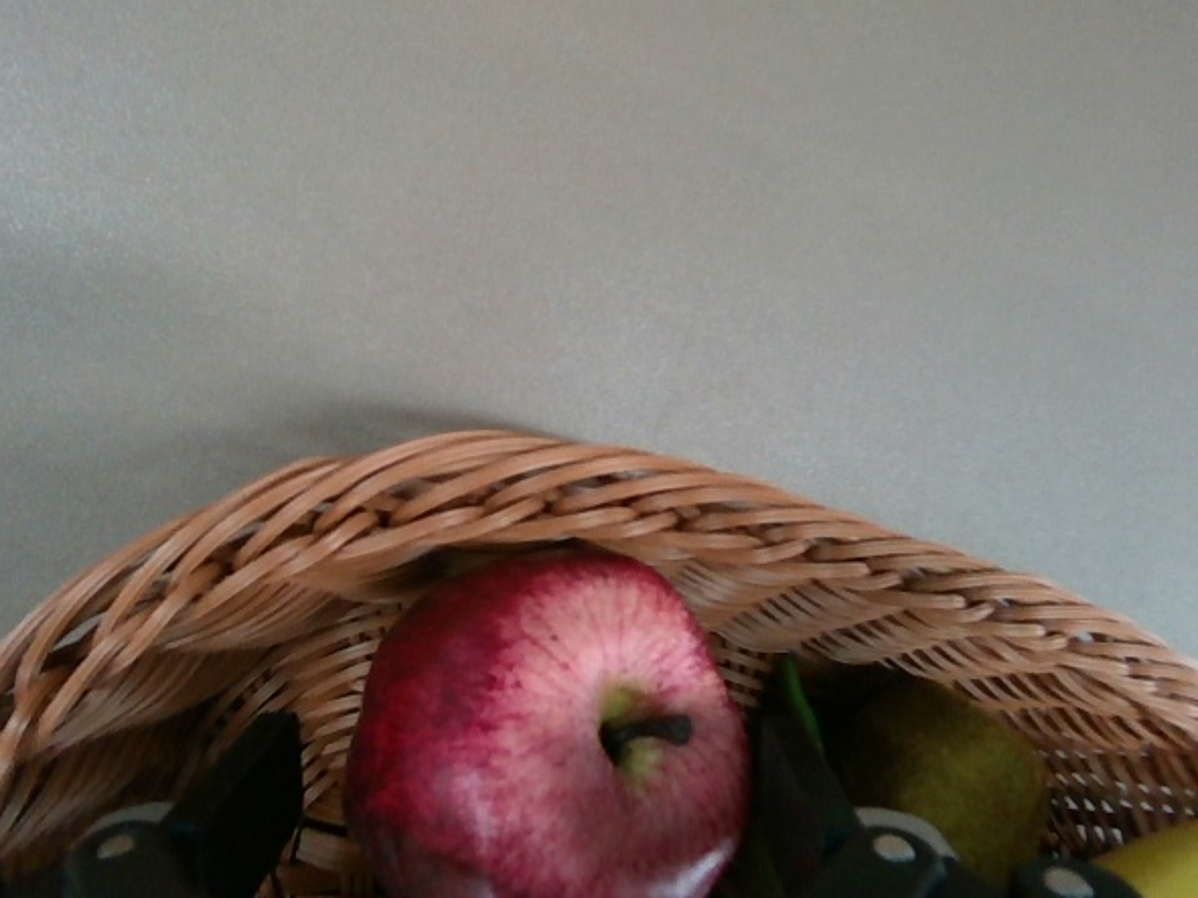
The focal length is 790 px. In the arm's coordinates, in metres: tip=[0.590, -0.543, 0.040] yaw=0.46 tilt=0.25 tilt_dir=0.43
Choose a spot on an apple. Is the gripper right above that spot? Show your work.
Apple: at (544, 773)
Going straight down, the gripper lands at: (530, 761)
Offset right in the image ≈ -0.005 m
Offset up in the image ≈ 0.017 m
Image right, in the arm's axes = (cos(yaw), sin(yaw)) = (cos(0.46), sin(0.46)) = (0.896, 0.444)
Image up, in the arm's axes = (-sin(yaw), cos(yaw)) = (-0.444, 0.896)
Move = offset right × image right + offset up × image up = -0.005 × (0.896, 0.444) + 0.017 × (-0.444, 0.896) = (-0.012, 0.013) m
Target = tip + move = (0.590, -0.543) + (-0.012, 0.013) = (0.578, -0.530) m
Distance to move = √((-0.012)² + 0.013²) = 0.018 m
Lined up (within 0.02 m)? 0.018 < 0.02, so yes
